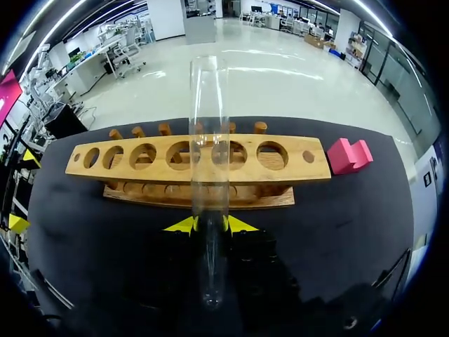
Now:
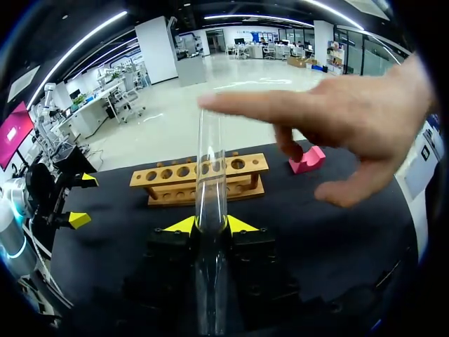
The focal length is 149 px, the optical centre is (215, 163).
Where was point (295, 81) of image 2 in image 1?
[309, 59]
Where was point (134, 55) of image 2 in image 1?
[141, 12]
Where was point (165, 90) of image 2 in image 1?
[169, 47]
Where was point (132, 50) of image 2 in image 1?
[139, 8]
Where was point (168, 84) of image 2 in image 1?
[173, 41]
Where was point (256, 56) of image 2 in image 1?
[272, 26]
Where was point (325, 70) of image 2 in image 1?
[343, 58]
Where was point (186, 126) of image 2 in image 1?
[187, 84]
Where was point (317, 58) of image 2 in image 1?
[336, 44]
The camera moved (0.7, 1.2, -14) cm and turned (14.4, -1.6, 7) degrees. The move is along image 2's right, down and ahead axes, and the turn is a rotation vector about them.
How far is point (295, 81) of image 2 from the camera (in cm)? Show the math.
In image 1: (309, 59)
Lens distortion: too large to triangulate
Estimated depth ≈ 294.1 cm
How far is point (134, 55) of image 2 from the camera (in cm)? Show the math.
In image 1: (141, 12)
Lens distortion: too large to triangulate
Estimated depth ≈ 378.1 cm
